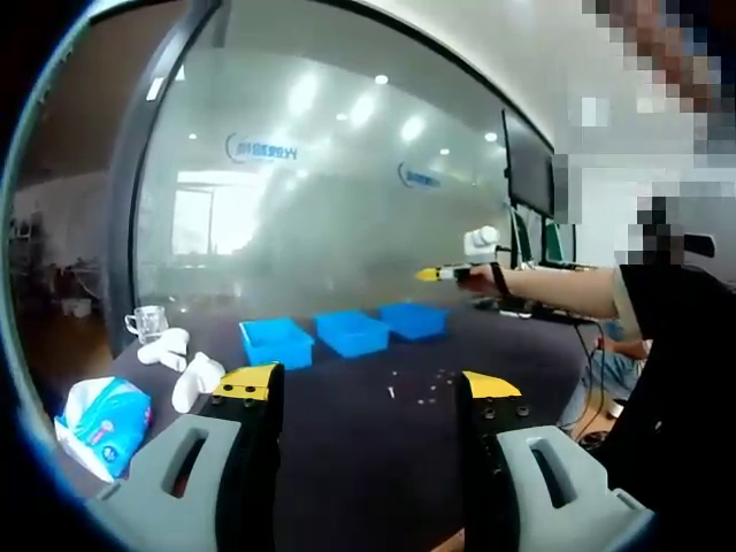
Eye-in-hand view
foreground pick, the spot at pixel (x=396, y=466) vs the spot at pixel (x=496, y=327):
the spot at pixel (x=396, y=466)
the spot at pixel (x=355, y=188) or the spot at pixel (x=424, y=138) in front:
the spot at pixel (x=355, y=188)
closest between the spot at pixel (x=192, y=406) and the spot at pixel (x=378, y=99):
the spot at pixel (x=192, y=406)
